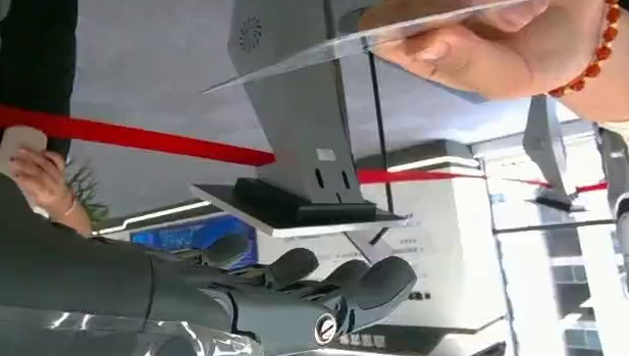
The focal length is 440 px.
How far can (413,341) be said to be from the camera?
514.4 cm

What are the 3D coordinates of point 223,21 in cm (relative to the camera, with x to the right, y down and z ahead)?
(-43.7, -74.8, 206.7)

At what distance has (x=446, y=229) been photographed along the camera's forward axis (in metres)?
5.14

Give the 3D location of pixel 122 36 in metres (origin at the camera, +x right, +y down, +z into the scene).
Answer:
(-0.932, -0.689, 2.058)

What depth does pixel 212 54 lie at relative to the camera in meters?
2.38

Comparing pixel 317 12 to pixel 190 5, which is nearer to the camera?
pixel 317 12

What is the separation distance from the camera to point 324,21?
129.9 cm

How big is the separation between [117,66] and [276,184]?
177.6 cm

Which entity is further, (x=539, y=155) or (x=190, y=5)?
(x=539, y=155)

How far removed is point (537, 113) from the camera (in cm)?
332.2

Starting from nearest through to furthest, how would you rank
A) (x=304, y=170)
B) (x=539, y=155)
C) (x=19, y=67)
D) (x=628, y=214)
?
1. (x=19, y=67)
2. (x=304, y=170)
3. (x=628, y=214)
4. (x=539, y=155)

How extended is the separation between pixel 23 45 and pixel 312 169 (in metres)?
0.64

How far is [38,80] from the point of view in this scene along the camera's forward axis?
0.79 metres

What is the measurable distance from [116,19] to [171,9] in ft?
0.85

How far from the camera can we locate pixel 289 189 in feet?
3.40

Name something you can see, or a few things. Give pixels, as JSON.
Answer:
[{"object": "card", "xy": [361, 39]}]

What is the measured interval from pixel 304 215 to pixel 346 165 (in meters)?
0.25

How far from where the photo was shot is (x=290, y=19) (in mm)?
1167
